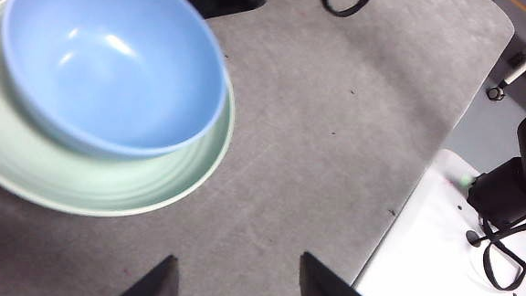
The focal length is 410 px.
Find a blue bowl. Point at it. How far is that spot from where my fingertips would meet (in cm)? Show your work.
Where the fingertips would meet: pixel (243, 266), depth ≈ 12.3 cm
Blue bowl: pixel (115, 63), depth ≈ 33.5 cm
Ahead = object depth − fingertip depth = 33.5 − 12.3 = 21.2 cm
Right of the fingertips ≈ -10.2 cm
Down from the fingertips ≈ -11.3 cm
Distance = √(ahead² + right² + down²) = √(21.2² + (-10.2)² + (-11.3)²) = 26.1 cm
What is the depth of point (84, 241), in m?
0.309
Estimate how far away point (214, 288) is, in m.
0.329
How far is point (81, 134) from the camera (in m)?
0.276
